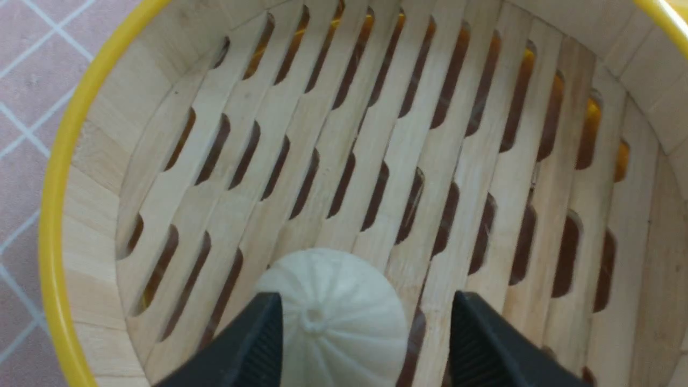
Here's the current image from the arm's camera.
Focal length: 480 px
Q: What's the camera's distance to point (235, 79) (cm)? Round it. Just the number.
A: 20
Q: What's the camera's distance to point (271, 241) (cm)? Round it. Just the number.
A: 18
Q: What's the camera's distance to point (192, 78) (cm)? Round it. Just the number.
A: 20
